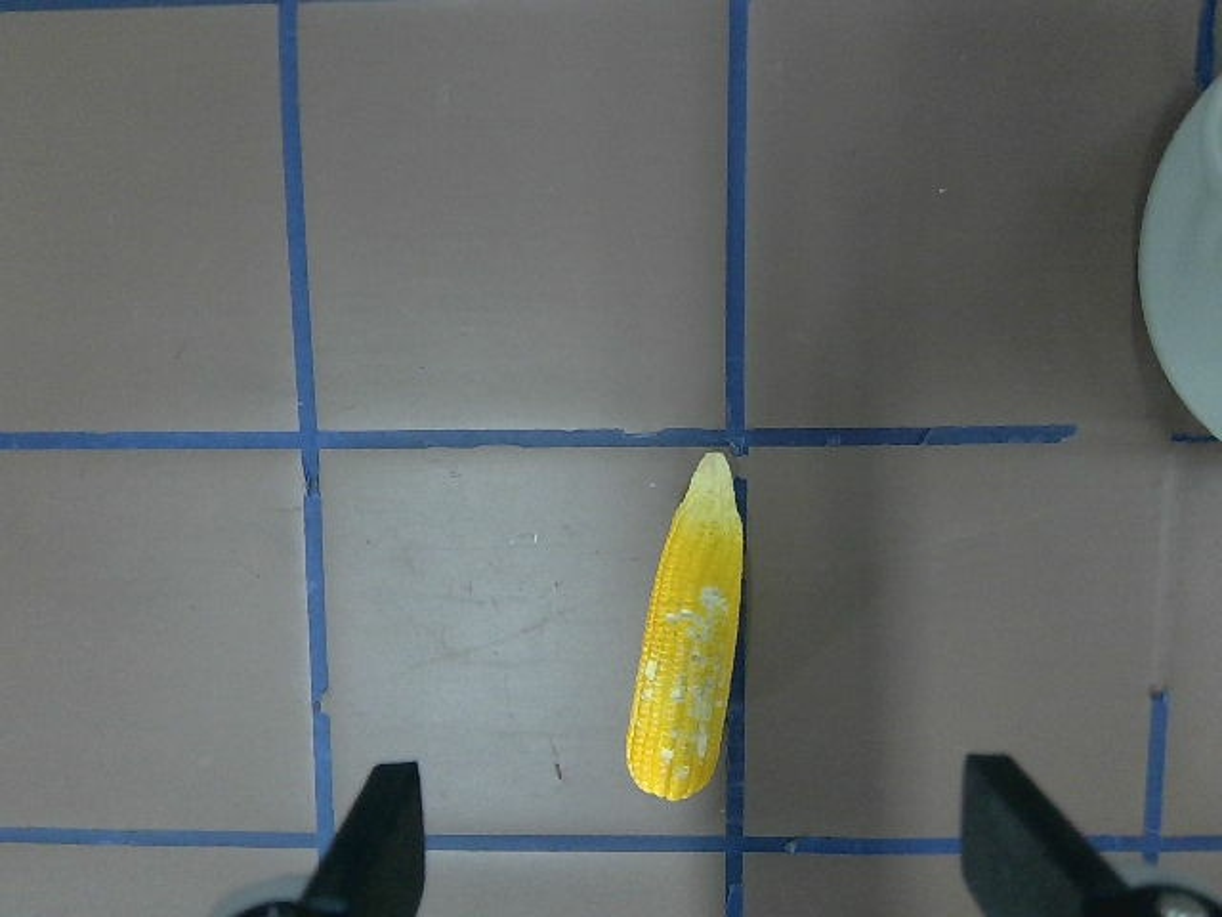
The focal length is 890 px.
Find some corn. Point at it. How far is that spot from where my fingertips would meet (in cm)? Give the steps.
Where the fingertips would meet: pixel (684, 779), depth ≈ 16.0 cm
Corn: pixel (684, 669), depth ≈ 46.0 cm
Ahead = object depth − fingertip depth = 46.0 − 16.0 = 30.0 cm
Right of the fingertips ≈ 2.3 cm
Down from the fingertips ≈ 5.0 cm
Straight-line distance = √(ahead² + right² + down²) = √(30.0² + 2.3² + 5.0²) = 30.5 cm
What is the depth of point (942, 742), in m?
0.51
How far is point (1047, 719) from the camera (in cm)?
50.6
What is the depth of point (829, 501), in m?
0.49
